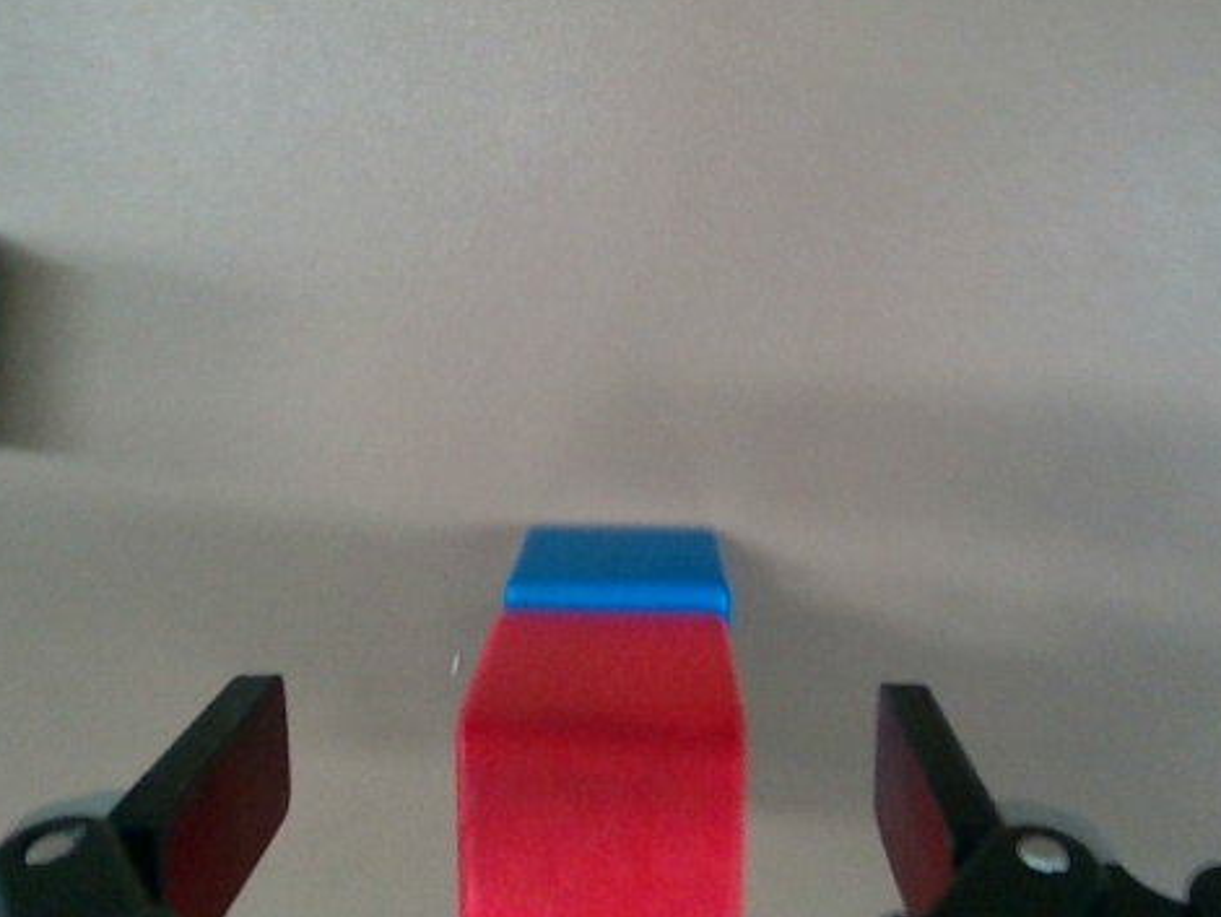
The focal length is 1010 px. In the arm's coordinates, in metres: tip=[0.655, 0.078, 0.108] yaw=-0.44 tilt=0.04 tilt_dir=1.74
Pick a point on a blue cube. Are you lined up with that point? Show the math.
Blue cube: pixel (619, 572)
Spot straight below the gripper: (613, 593)
Error right in the picture: about 0.001 m
Error up in the picture: about 0.000 m
Picture right, in the arm's axes = (cos(yaw), sin(yaw)) = (cos(-0.44), sin(-0.44)) = (0.905, -0.426)
Picture up, in the arm's axes = (-sin(yaw), cos(yaw)) = (0.426, 0.905)
Move = error right * picture right + error up * picture up = 0.001 * (0.905, -0.426) + 0.000 * (0.426, 0.905) = (0.001, 0.000) m
New position = tip + move = (0.655, 0.078) + (0.001, 0.000) = (0.656, 0.078) m
Distance to move = sqrt(0.001^2 + 0.000^2) = 0.001 m
Lined up (within 0.02 m)? 0.001 < 0.02, so yes
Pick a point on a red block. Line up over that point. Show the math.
Red block: pixel (604, 809)
Spot straight below the gripper: (613, 593)
Error right in the picture: about 0.001 m
Error up in the picture: about -0.019 m
Picture right, in the arm's axes = (cos(yaw), sin(yaw)) = (cos(-0.44), sin(-0.44)) = (0.905, -0.426)
Picture up, in the arm's axes = (-sin(yaw), cos(yaw)) = (0.426, 0.905)
Move = error right * picture right + error up * picture up = 0.001 * (0.905, -0.426) + (-0.019) * (0.426, 0.905) = (-0.007, -0.018) m
New position = tip + move = (0.655, 0.078) + (-0.007, -0.018) = (0.648, 0.060) m
Distance to move = sqrt((-0.007)^2 + (-0.018)^2) = 0.019 m
Already lined up (within 0.02 m)? 0.019 < 0.02, so yes
